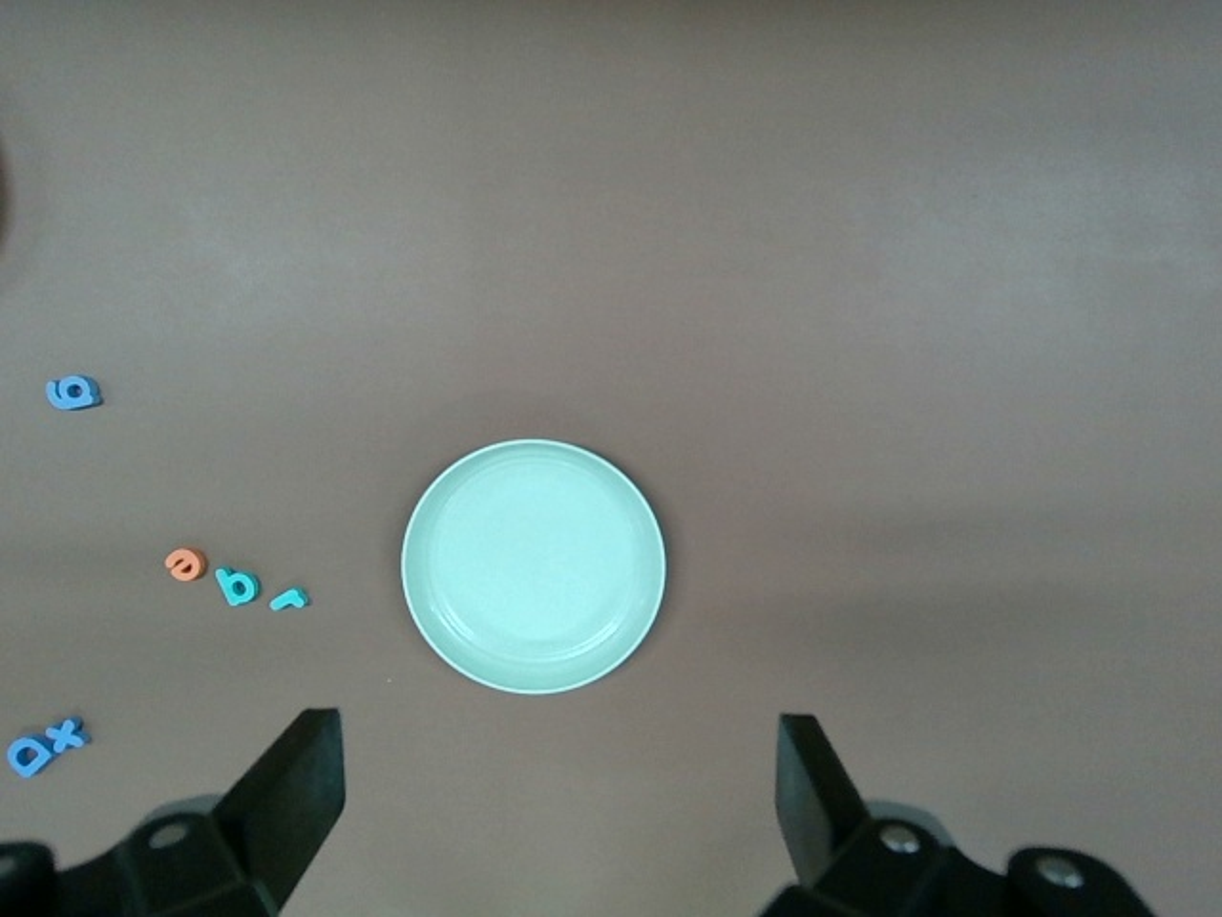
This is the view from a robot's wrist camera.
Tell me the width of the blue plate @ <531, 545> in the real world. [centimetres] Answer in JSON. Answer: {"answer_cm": 19.9}
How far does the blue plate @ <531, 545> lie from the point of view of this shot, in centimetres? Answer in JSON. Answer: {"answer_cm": 57.2}
